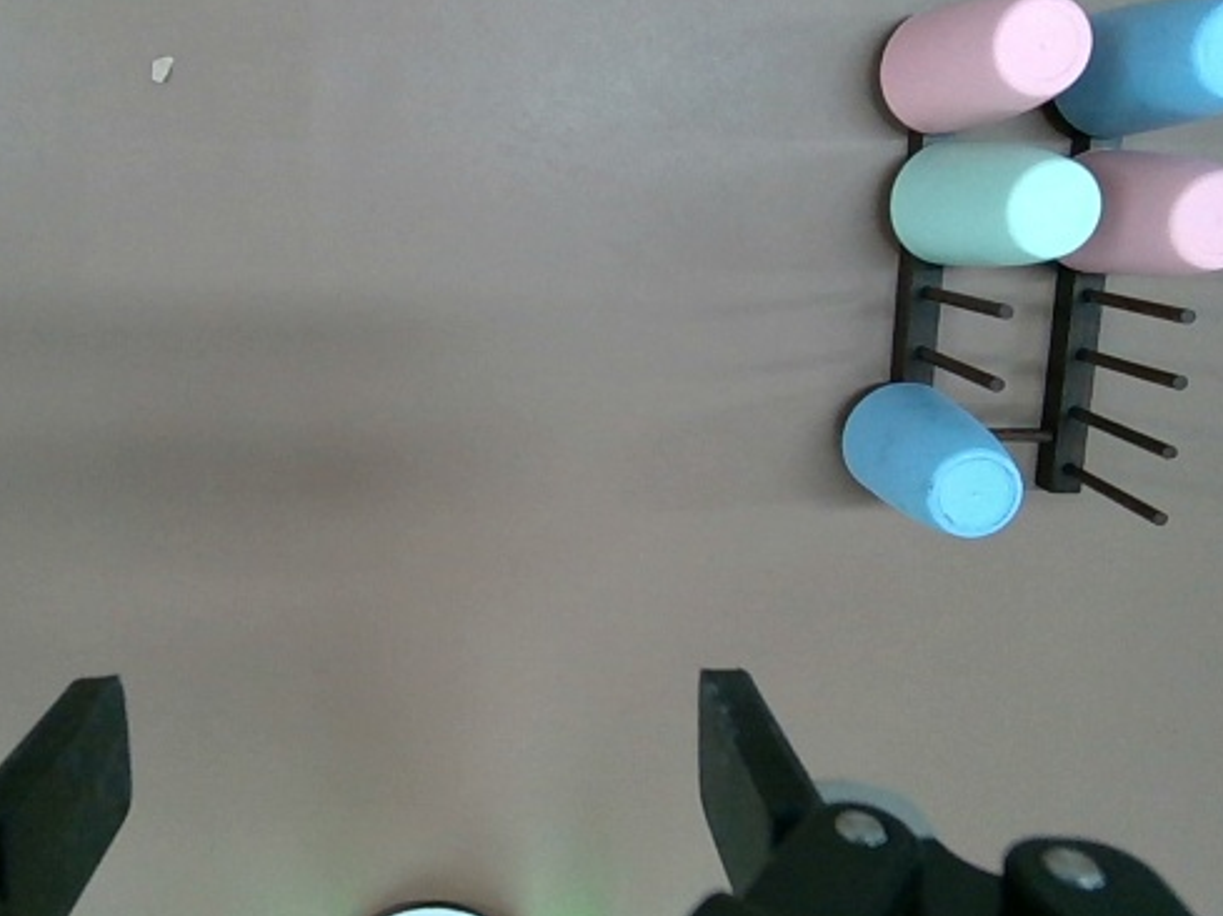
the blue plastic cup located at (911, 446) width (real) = 2.8 inches
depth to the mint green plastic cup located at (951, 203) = 22.0 inches
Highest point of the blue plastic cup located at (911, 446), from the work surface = 5.0 inches
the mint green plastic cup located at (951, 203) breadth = 2.7 inches
